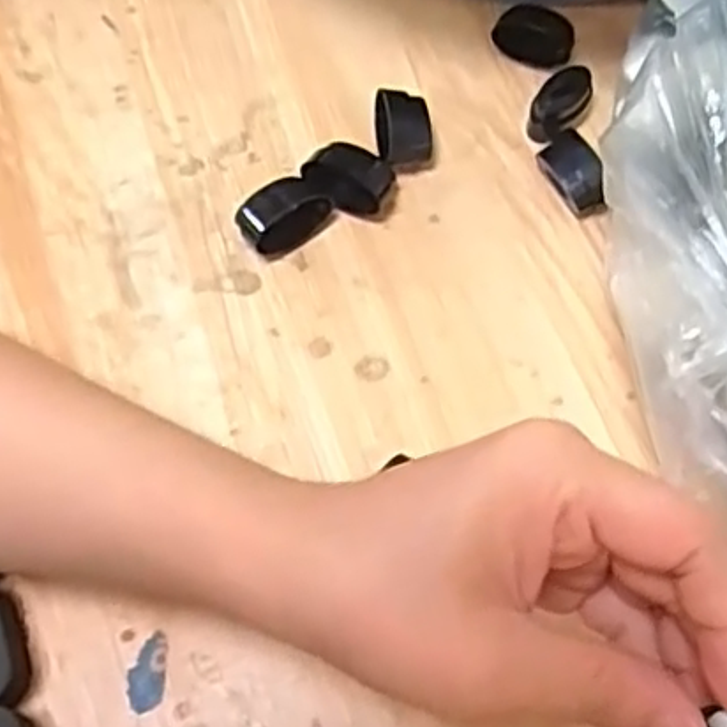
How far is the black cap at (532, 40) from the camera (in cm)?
42.0
